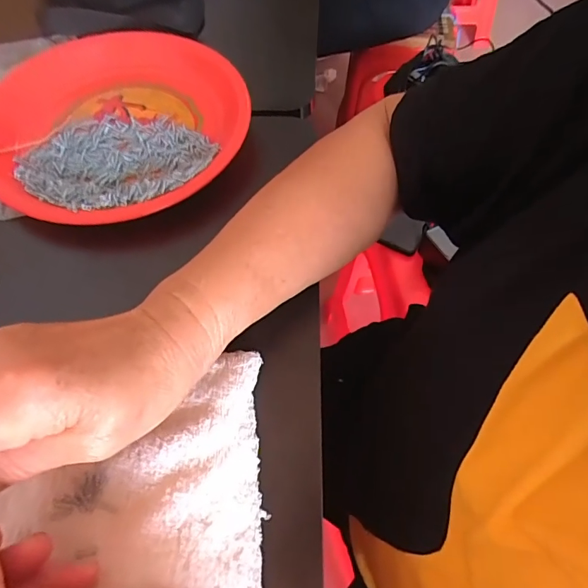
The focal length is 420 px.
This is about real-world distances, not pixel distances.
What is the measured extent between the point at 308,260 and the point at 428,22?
1073mm

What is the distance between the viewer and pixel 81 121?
1.309 ft

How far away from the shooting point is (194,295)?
0.233m

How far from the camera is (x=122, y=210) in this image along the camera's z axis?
339mm

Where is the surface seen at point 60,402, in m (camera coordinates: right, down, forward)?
(-0.090, 0.041, 0.174)

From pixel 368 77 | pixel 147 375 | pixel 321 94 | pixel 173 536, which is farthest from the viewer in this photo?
pixel 321 94

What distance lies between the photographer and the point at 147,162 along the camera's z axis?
37.7 centimetres

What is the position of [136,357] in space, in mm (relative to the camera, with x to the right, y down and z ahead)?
(-71, 28, 200)

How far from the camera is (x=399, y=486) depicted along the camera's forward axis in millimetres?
452

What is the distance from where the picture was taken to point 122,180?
0.372m

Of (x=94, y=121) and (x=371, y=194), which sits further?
(x=94, y=121)

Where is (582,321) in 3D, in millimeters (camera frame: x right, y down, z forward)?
(124, 12, 174)

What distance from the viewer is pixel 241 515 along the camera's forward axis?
23.2 centimetres

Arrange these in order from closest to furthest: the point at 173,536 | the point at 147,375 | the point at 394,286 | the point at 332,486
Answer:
the point at 147,375, the point at 173,536, the point at 332,486, the point at 394,286

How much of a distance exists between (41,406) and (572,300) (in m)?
0.224

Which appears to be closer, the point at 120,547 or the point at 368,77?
the point at 120,547

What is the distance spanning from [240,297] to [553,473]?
170 millimetres

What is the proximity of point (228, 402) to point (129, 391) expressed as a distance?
2.82 inches

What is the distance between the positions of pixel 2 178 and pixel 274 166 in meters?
0.243

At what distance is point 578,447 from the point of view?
0.165m

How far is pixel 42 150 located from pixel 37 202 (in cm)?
7.1

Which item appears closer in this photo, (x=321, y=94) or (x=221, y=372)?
(x=221, y=372)

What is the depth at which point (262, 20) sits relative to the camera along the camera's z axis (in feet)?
2.491
